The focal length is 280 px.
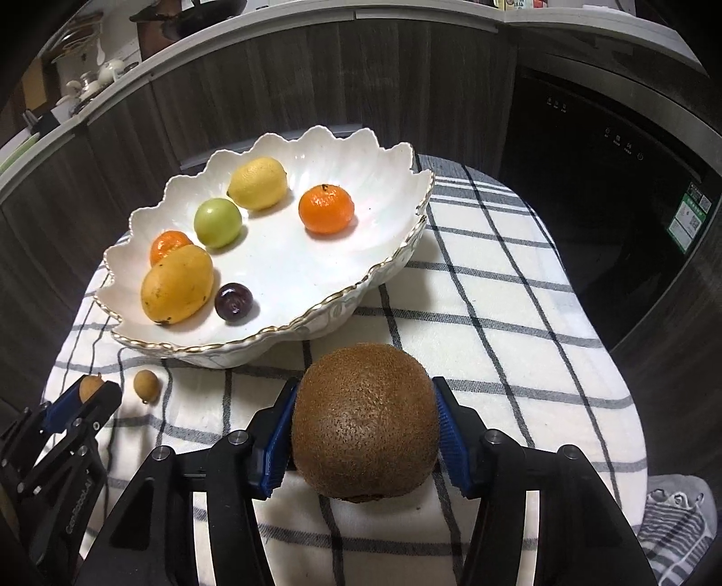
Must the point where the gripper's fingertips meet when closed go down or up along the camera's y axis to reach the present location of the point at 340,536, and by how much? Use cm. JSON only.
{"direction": "down", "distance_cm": 7.9}

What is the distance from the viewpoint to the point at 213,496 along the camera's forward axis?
0.050 meters

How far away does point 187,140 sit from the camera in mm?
593

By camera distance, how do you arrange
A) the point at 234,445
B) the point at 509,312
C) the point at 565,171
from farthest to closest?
the point at 565,171, the point at 509,312, the point at 234,445

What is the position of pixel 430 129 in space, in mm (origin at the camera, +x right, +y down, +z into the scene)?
(178, -495, 627)

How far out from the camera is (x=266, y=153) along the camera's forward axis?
272 mm

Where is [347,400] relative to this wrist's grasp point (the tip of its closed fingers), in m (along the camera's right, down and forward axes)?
(-0.007, -0.008, -0.043)

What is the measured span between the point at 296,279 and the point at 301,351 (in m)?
0.059

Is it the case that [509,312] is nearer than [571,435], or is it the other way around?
[571,435]

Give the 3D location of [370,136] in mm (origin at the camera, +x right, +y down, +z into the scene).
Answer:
(5, -174, 239)

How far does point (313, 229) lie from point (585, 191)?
1.582ft

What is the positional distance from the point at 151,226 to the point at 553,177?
0.688m

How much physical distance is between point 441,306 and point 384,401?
0.398ft

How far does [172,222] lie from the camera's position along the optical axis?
0.235 meters

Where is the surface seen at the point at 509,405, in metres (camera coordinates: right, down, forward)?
(0.086, 0.057, 0.144)

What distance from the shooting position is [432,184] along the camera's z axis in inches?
6.58

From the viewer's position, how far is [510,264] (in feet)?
0.704

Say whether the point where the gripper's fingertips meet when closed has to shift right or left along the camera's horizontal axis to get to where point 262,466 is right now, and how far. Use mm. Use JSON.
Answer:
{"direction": "left", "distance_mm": 30}

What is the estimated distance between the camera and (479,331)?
0.178 m

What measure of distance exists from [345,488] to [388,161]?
0.244 metres

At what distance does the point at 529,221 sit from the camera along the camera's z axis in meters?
0.253

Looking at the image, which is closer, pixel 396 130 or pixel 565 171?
pixel 565 171

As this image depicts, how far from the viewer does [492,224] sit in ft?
0.816

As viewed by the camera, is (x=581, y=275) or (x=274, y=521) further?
(x=581, y=275)

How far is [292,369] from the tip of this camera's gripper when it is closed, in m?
0.063

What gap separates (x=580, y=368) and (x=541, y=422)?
2.20 inches

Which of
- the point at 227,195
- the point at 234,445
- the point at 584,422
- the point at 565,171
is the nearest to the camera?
the point at 234,445
